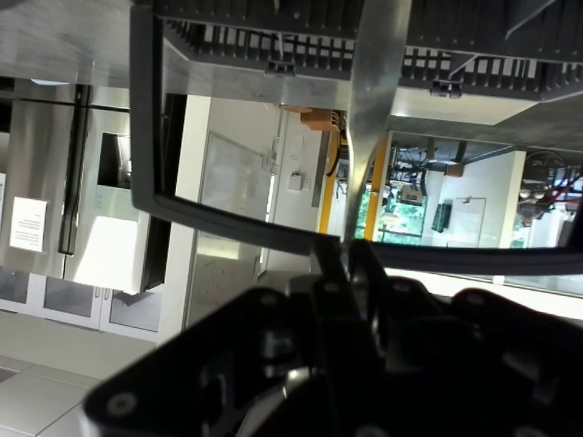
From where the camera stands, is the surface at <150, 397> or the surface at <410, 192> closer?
surface at <150, 397>
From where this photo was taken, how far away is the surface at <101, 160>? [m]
2.52
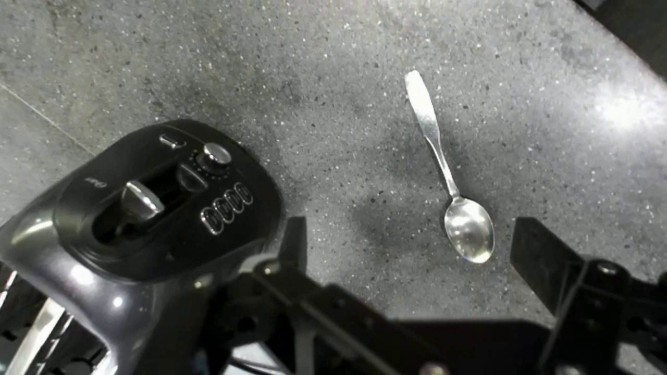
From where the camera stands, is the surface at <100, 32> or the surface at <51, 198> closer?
surface at <51, 198>
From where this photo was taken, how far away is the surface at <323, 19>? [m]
0.31
